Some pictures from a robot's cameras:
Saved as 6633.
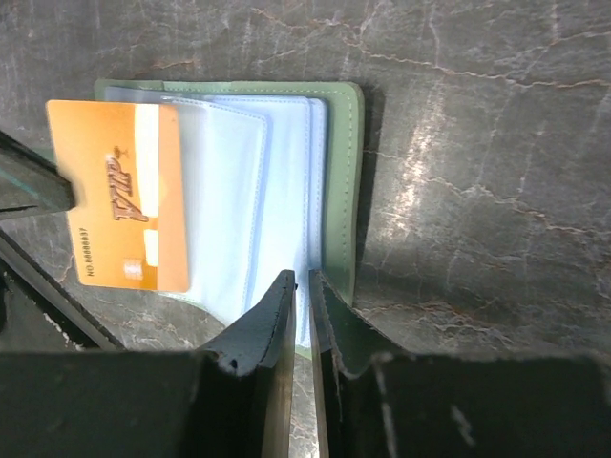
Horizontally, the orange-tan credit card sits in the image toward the left.
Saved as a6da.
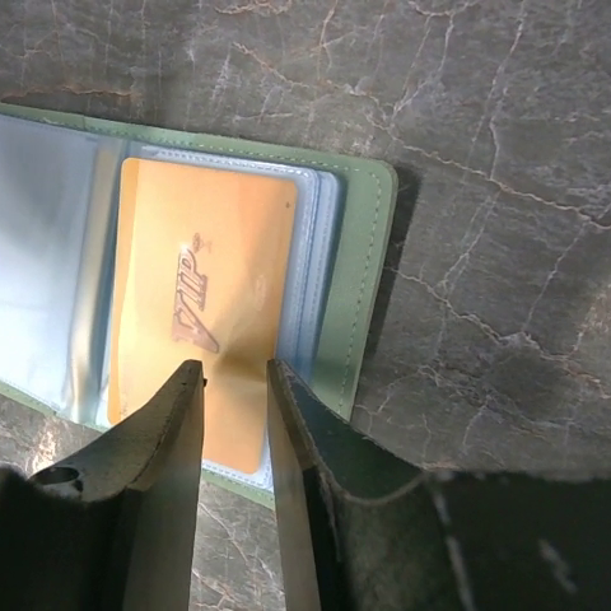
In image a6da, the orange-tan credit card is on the left.
